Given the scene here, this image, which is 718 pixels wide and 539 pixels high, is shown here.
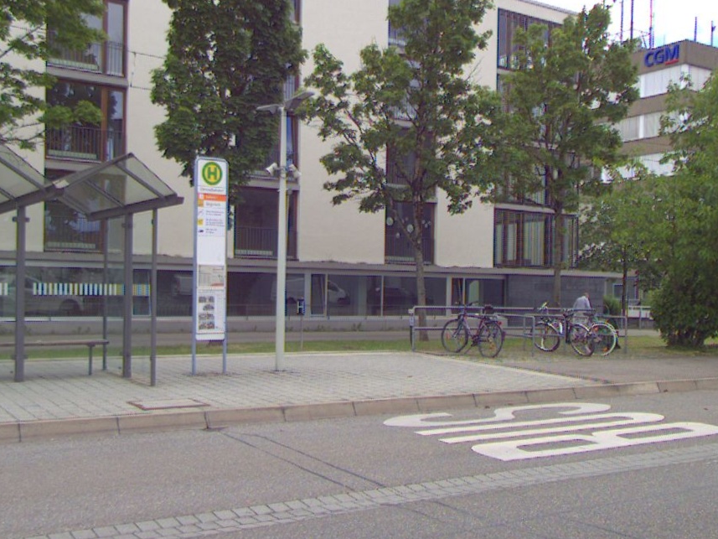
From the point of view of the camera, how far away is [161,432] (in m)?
8.32

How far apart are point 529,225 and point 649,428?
91.5 ft

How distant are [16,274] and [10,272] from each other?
0.08m

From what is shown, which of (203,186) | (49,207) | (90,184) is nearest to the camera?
(90,184)

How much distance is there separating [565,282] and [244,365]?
1035 inches

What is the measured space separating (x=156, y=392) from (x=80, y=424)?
68.9 inches

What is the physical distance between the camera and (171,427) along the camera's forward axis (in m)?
8.51

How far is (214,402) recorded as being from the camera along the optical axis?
29.7 ft

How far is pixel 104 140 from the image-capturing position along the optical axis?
90.3ft

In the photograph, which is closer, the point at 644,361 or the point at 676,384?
the point at 676,384

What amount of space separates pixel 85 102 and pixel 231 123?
3680 millimetres

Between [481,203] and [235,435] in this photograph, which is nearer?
[235,435]

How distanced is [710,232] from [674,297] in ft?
7.48

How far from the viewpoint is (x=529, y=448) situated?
27.5 ft

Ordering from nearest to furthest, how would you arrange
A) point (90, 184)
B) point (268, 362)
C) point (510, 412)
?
point (510, 412), point (90, 184), point (268, 362)

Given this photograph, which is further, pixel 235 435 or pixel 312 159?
pixel 312 159

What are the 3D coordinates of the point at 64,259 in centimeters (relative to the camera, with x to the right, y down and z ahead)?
(-867, -29, 2358)

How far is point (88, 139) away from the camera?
92.0 ft

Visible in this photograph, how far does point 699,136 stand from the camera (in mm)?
18470

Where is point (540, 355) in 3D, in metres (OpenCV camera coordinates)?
(3.42, 1.59, 16.03)

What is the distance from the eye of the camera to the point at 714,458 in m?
8.07

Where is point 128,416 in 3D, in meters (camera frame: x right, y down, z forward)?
(-2.41, 1.48, 8.42)

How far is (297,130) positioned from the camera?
97.7ft
